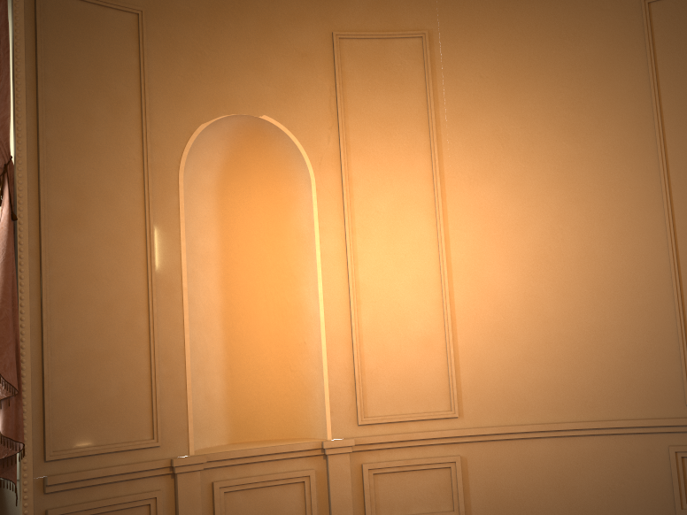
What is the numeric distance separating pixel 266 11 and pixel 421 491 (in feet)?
11.6

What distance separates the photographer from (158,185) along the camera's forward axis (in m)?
5.10

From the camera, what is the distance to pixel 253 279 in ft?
18.9

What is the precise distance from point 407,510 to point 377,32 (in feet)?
11.2

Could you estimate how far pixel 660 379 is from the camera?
16.9ft

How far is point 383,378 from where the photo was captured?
5.44m

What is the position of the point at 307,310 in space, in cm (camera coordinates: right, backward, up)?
(-25, -558, -37)

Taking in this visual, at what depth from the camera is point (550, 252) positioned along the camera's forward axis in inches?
216

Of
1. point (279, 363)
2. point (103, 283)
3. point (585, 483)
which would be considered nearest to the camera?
point (103, 283)

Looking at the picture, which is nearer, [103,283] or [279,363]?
[103,283]

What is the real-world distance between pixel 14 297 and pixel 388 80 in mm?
2951

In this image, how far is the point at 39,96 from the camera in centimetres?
467

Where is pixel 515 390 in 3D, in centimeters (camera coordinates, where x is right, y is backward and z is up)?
(120, -542, -93)

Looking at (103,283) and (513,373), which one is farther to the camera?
(513,373)

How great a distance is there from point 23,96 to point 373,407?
9.66 ft

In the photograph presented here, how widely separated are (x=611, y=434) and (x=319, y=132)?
2.91 meters

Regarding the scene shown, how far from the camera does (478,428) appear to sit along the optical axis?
211 inches

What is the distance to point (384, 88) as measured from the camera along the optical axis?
5.74 meters

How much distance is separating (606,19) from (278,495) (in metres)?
4.01

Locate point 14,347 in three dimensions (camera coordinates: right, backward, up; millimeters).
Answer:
(-1770, -4292, -485)

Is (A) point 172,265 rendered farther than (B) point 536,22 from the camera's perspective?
No

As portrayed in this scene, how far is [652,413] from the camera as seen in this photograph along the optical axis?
516cm

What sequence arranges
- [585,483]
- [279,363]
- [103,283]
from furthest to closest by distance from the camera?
[279,363] > [585,483] > [103,283]
